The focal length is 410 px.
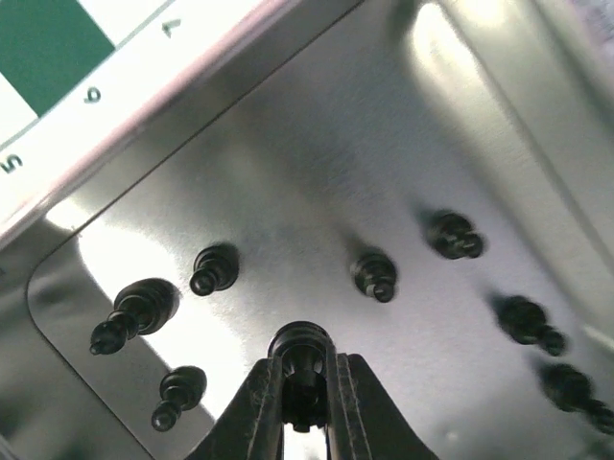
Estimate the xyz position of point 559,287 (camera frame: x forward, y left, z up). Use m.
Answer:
(0.147, -0.091, -0.020)

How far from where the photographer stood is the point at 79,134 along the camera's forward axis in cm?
14.3

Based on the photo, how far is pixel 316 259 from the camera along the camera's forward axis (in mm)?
146

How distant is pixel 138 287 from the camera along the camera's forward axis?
141 mm

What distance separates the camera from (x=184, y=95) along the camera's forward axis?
0.461 feet

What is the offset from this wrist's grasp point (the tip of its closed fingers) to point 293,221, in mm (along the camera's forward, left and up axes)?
(50, 6, 38)

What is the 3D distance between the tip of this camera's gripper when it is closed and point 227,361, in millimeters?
67

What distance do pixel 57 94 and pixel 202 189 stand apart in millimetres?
60

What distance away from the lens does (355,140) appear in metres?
0.141

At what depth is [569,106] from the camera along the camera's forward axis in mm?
141

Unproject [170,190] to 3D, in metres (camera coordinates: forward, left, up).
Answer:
(0.143, 0.048, 0.014)

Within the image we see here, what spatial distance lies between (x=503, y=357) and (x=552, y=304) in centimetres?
2.6

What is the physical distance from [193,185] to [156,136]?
0.022m

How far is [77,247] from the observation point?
147mm

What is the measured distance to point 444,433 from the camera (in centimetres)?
15.6

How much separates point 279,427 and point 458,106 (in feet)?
0.386

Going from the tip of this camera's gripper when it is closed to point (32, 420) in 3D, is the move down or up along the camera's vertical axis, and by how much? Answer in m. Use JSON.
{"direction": "down", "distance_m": 0.028}

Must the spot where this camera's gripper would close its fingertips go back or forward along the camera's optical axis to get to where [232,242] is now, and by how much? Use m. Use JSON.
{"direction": "forward", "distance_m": 0.051}

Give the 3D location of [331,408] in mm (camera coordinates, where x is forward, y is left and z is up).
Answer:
(66, -4, -29)

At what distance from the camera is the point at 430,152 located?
14.1 centimetres

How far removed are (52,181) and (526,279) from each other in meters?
0.173

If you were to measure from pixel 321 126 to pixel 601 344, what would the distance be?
0.129m
